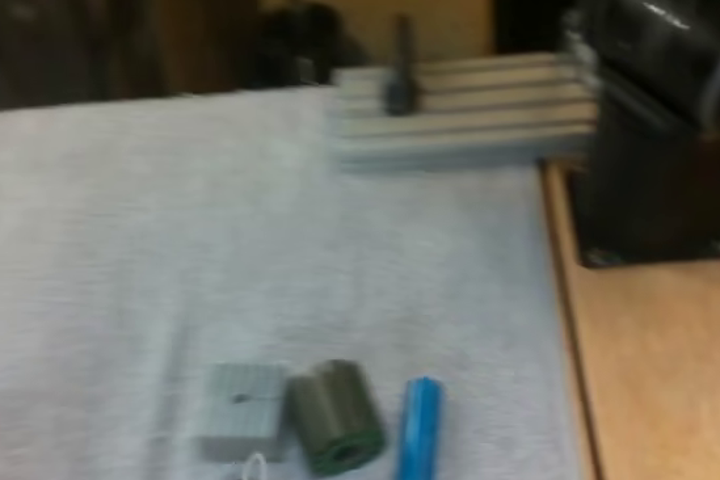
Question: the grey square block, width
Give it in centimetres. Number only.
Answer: 3.9

